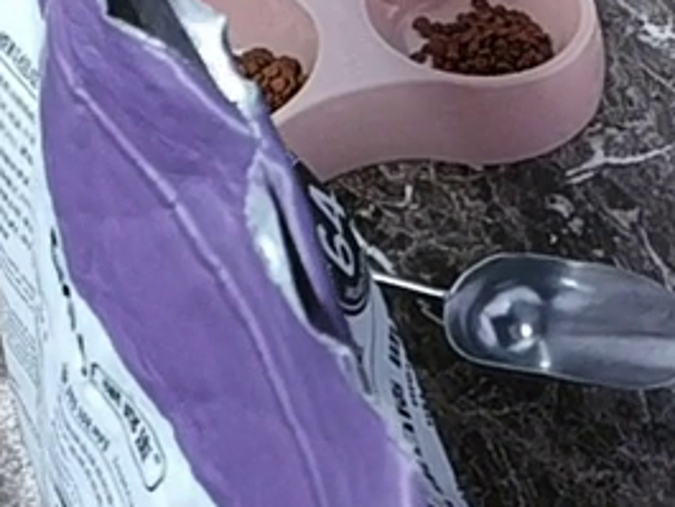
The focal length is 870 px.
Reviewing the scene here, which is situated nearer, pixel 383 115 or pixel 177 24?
pixel 177 24

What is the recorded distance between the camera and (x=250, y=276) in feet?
0.336

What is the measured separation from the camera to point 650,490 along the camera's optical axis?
0.376 m

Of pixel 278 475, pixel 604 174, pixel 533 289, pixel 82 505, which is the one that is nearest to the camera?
pixel 278 475

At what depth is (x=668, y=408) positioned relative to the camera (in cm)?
39.7

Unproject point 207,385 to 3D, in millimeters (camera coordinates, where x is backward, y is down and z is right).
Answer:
(-115, 17, -17)

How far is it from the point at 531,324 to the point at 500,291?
0.027 metres

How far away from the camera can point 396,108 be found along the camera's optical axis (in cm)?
45.4

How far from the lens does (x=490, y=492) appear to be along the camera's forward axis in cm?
38.2

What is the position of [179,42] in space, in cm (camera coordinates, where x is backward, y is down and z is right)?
(-11.3, -2.8, -2.1)

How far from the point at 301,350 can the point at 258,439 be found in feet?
0.057

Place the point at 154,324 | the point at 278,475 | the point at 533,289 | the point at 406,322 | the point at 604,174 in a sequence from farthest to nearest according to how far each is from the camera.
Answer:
the point at 604,174 → the point at 406,322 → the point at 533,289 → the point at 154,324 → the point at 278,475

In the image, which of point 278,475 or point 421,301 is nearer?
point 278,475

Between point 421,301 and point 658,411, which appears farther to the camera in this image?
point 421,301

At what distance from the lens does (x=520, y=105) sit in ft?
1.482

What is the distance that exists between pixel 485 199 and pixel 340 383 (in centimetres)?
38.7

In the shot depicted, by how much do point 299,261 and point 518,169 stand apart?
396 mm

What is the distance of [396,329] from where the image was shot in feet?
1.404

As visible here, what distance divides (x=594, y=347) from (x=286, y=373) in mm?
284

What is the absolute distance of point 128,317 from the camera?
0.132 metres

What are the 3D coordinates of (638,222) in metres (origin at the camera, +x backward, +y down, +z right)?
(-0.453, -0.019, 0.162)

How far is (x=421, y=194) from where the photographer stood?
0.470 metres

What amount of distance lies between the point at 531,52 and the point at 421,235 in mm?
133
